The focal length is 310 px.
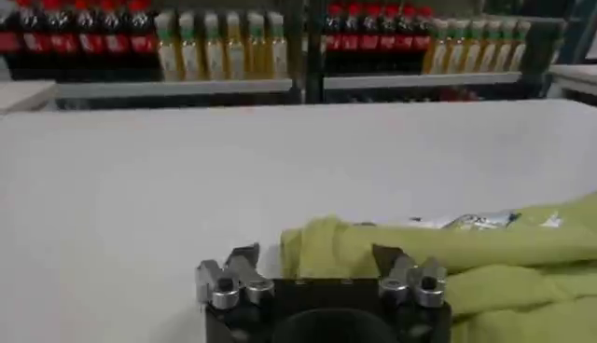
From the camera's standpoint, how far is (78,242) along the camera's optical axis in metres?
0.265

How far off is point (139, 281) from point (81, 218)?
0.114 m

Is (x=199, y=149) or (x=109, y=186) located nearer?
(x=109, y=186)

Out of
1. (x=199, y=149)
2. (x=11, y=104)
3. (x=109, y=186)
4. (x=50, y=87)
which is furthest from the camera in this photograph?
(x=50, y=87)

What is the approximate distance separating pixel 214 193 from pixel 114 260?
0.118m

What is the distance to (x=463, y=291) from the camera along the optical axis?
0.731 ft

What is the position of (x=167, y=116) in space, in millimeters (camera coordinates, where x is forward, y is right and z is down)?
(546, -234, -106)

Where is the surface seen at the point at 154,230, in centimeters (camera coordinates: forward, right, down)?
(28.2, -13.3, 5.1)

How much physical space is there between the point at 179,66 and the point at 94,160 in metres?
0.711

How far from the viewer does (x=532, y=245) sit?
249mm

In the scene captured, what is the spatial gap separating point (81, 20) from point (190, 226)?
0.949m

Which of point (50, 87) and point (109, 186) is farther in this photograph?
point (50, 87)

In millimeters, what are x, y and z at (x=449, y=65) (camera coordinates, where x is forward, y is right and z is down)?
(1217, 596, -437)

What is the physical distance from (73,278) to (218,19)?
0.985m

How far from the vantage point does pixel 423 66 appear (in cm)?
122.0

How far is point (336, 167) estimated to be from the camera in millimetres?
403

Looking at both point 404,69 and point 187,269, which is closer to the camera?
point 187,269

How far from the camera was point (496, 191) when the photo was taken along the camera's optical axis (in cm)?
36.4

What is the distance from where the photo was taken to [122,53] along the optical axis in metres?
0.953

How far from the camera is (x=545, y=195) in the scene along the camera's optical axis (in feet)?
1.187

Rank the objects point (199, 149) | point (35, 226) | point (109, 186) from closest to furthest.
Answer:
point (35, 226), point (109, 186), point (199, 149)

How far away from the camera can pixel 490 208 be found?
334 millimetres

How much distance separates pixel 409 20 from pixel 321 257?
1.140m
